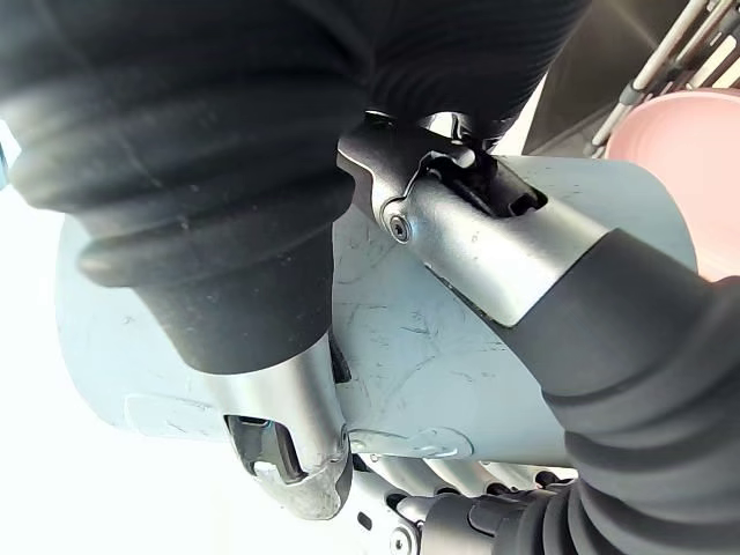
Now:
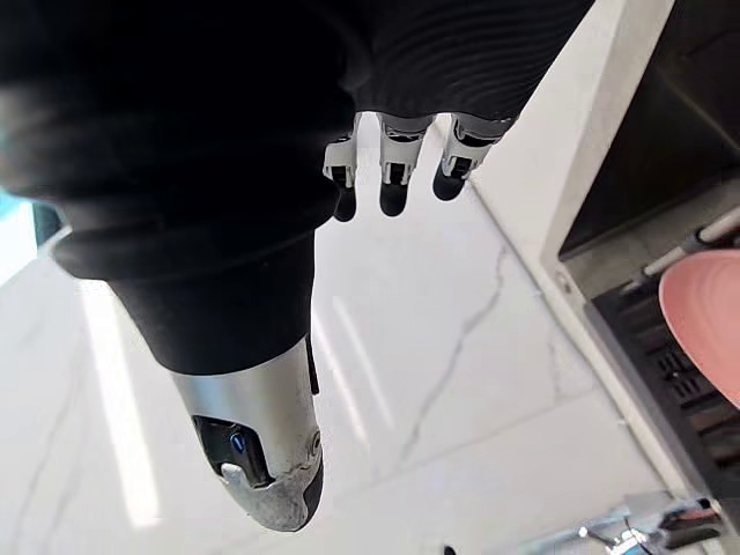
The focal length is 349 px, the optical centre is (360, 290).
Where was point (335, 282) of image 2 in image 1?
hidden
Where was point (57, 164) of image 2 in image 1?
on the gripper
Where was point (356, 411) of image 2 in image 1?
hidden
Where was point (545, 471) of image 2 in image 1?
hidden
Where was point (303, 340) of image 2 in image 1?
on the gripper
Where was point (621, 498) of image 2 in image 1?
hidden
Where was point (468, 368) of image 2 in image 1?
hidden
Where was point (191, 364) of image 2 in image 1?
on the gripper
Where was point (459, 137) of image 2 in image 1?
on the gripper
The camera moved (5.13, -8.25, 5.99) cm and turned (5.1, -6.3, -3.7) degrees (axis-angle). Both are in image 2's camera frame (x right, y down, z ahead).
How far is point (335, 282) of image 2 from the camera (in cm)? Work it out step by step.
In image 1: hidden, so can't triangulate
Depth ≈ 59.7 cm
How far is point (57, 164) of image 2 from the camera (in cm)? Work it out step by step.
In image 1: it moves with the camera, so can't triangulate
Depth ≈ 4.3 cm
